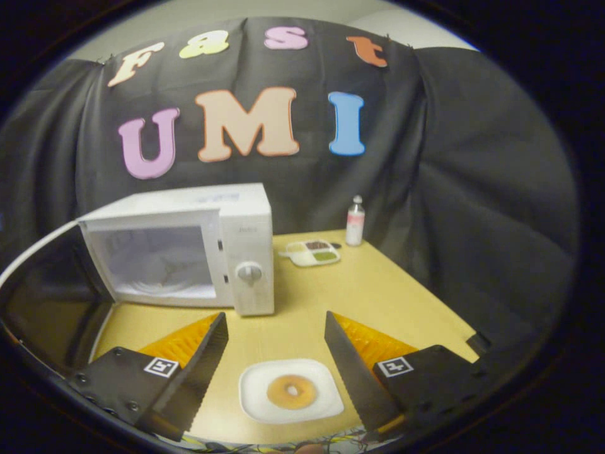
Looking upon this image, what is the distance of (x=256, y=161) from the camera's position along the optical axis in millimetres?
682

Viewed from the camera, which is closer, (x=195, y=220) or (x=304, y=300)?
(x=195, y=220)

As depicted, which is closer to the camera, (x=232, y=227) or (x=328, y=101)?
(x=232, y=227)

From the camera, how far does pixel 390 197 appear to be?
88.3cm

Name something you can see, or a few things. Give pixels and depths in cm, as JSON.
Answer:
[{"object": "bench", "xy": [379, 291], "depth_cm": 47.3}]

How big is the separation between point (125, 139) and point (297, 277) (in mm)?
898

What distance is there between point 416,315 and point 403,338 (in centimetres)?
8.9

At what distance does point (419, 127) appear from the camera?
74.1 cm

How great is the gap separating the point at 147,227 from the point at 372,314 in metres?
0.495

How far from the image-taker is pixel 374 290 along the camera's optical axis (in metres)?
0.477

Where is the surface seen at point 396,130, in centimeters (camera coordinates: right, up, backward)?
(42.8, 47.6, -73.3)

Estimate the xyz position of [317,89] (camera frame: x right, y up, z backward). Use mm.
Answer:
(80, 604, -615)

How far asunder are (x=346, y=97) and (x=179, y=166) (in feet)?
2.376

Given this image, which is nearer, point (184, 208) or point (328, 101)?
point (184, 208)

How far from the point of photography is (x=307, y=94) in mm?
618

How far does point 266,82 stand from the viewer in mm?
565

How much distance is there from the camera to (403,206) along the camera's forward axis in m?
0.925

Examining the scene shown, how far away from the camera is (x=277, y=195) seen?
29.48 inches
